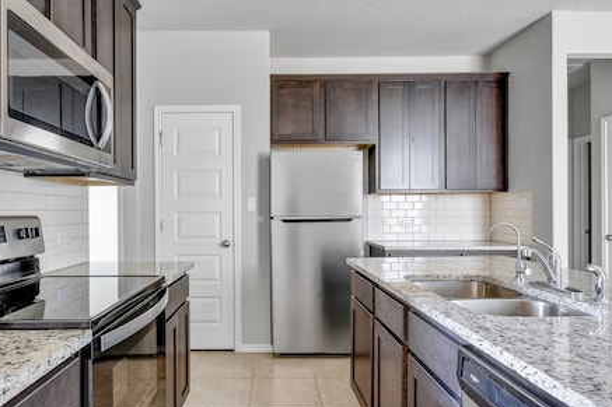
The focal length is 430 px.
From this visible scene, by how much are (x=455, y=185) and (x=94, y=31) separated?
3.35 meters

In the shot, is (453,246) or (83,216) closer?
(83,216)

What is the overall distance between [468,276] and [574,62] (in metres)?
3.37

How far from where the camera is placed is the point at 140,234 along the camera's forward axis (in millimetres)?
3469

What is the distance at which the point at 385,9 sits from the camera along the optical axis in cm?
323

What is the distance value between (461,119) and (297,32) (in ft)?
5.67

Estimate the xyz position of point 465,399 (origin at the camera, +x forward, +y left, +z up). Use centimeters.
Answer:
(117, -41, -51)

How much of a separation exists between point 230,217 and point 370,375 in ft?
6.12

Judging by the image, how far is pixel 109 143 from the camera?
1807 mm

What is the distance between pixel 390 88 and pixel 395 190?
0.95 metres

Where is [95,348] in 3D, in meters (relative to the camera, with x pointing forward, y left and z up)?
(1.06, 0.54, -0.38)

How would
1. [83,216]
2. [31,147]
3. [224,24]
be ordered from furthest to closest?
1. [224,24]
2. [83,216]
3. [31,147]

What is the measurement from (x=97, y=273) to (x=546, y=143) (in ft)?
11.0

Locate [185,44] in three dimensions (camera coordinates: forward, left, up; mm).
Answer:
(3503, 1028, 1354)

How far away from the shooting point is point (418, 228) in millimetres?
4368

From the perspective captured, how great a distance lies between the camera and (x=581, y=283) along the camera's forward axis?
1.76 metres

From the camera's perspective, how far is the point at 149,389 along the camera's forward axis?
5.04ft

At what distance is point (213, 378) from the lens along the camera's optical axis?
2.96 m

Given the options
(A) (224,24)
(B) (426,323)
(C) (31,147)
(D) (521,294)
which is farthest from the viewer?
(A) (224,24)

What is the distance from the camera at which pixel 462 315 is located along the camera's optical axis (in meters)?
1.23

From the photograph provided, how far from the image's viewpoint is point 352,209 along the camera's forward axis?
3.52m

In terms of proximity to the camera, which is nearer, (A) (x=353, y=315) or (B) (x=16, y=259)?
(B) (x=16, y=259)

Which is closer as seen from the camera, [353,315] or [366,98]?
[353,315]
